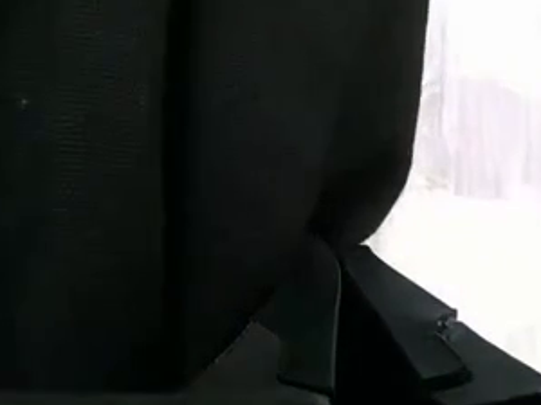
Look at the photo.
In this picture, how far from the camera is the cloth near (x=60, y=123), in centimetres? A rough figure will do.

9 cm

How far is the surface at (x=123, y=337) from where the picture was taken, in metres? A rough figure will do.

0.09 m

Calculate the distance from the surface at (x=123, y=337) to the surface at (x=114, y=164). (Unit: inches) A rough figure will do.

1 in

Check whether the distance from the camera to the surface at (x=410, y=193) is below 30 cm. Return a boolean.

true

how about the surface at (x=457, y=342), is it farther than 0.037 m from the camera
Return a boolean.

true

